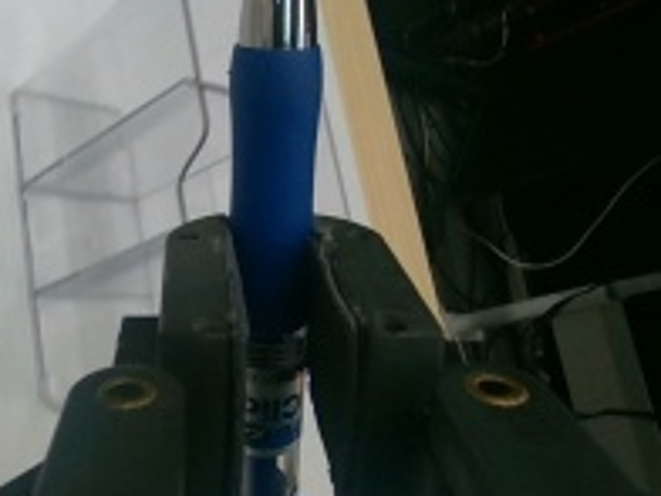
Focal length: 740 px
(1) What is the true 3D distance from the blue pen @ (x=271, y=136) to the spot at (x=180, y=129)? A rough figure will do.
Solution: My estimate is 5 in.
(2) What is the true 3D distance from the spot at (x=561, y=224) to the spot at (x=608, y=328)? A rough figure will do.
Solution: My estimate is 12 in.
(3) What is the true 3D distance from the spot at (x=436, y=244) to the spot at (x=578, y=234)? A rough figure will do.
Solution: My estimate is 13 in.
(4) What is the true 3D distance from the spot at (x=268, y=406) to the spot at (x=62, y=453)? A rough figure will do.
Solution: My estimate is 2 in.
